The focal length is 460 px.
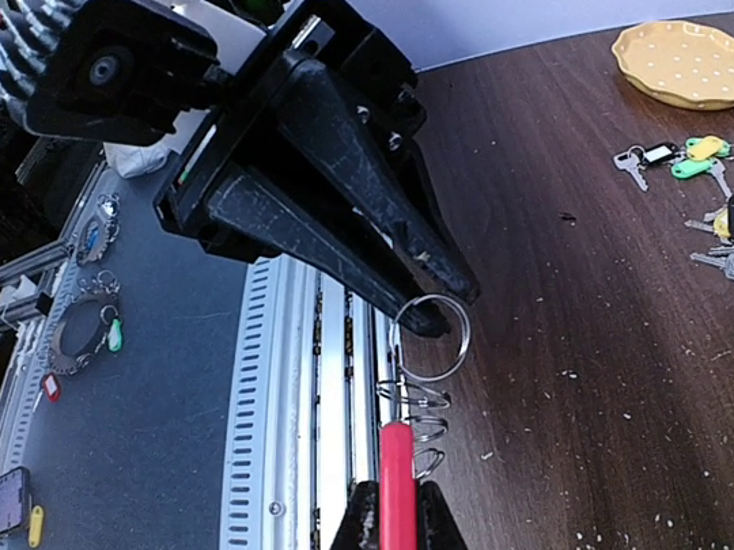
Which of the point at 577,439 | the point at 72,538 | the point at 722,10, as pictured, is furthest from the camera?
the point at 722,10

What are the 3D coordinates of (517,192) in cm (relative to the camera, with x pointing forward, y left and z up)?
(41.8, -14.3, 7.8)

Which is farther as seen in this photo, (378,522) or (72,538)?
(72,538)

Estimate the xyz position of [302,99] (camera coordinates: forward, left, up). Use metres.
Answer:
(0.124, 0.019, 0.050)

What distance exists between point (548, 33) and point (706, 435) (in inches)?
24.49

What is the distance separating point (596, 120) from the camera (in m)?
0.437

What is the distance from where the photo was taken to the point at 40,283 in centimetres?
64.5

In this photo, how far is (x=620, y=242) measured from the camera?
349 mm

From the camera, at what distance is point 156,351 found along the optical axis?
45.6 cm

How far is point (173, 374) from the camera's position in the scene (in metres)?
0.430

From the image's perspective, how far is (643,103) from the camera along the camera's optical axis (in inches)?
16.83

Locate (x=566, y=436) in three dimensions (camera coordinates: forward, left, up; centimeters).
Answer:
(28.2, -13.4, -11.2)

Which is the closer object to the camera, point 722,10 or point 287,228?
point 287,228

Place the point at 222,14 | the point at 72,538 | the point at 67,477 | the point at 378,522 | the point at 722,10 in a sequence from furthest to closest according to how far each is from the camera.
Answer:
the point at 722,10 → the point at 67,477 → the point at 72,538 → the point at 222,14 → the point at 378,522

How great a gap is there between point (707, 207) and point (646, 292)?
0.115 metres

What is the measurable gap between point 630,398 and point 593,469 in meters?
0.057

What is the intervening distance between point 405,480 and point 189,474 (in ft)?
1.183

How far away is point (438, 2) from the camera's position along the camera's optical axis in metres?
0.589

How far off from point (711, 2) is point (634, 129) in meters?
0.441

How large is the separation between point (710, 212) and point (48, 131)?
450mm

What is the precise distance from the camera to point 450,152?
0.480 metres

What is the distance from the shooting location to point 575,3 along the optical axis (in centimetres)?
57.1

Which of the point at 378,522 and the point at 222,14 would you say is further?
the point at 222,14
